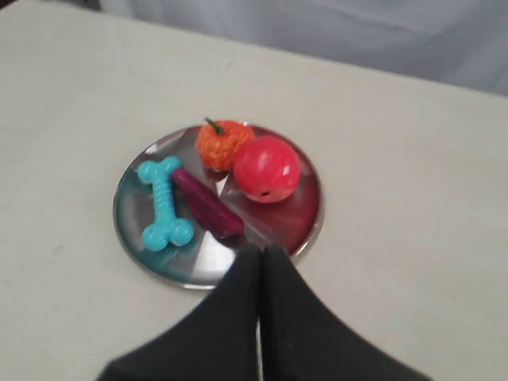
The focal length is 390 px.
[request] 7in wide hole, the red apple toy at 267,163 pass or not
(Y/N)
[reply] Y
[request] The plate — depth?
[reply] 18.5in
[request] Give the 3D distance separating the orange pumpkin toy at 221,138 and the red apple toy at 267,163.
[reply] 3.5in
